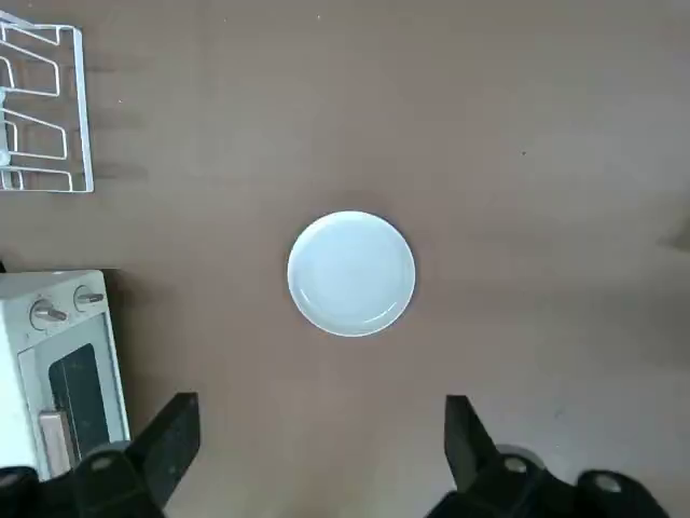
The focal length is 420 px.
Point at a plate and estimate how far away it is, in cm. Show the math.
Position in the image: (350, 263)
Edges: (287, 274), (414, 274)
Span in the image = 414 - 287 = 127 px
Physical span ≈ 18.6 cm
Depth = focal length * physical span / span in the image = 420 * 18.6 / 127 = 61.5 cm
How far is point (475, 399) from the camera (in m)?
0.65
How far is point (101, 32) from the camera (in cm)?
58.8
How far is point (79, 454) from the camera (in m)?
0.56
